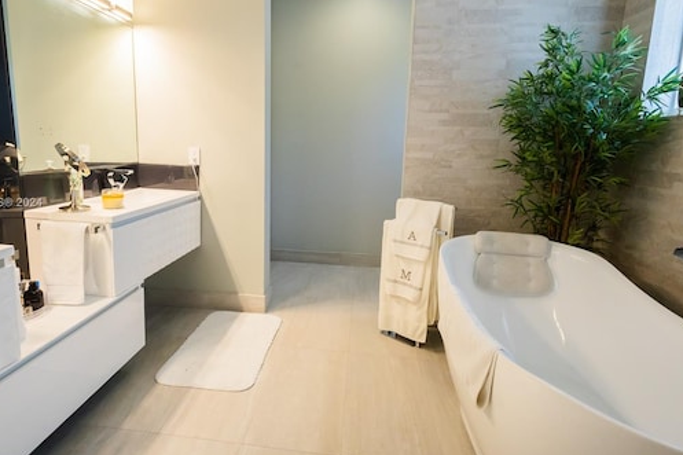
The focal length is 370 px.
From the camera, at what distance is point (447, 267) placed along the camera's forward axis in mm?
1929

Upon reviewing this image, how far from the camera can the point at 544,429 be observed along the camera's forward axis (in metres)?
1.04

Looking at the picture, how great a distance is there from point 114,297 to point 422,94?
2.13m

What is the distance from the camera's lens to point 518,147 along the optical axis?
2.43 m

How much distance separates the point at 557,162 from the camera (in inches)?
85.0

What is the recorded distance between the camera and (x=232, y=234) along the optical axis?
8.63 feet

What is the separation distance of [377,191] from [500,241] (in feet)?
5.15

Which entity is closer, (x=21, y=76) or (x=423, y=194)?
(x=21, y=76)

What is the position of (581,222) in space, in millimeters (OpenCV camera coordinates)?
(1438, -45, 2407)

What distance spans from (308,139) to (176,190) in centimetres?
146

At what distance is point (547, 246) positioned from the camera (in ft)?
7.25

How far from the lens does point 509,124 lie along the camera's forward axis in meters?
2.21

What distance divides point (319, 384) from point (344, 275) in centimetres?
160

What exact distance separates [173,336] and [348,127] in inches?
91.3

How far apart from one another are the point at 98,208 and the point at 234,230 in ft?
3.14

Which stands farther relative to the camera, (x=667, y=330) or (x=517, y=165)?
(x=517, y=165)

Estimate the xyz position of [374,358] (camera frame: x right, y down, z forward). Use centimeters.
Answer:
(18, 77, 229)

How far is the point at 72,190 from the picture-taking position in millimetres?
1698

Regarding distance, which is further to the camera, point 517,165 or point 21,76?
point 517,165

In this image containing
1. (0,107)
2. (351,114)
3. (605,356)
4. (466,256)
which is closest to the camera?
(0,107)

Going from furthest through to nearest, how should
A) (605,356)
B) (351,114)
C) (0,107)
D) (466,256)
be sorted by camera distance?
(351,114) > (466,256) > (605,356) > (0,107)

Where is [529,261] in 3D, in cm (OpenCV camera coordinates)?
(104, 18, 223)

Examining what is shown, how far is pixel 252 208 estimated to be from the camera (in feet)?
8.47
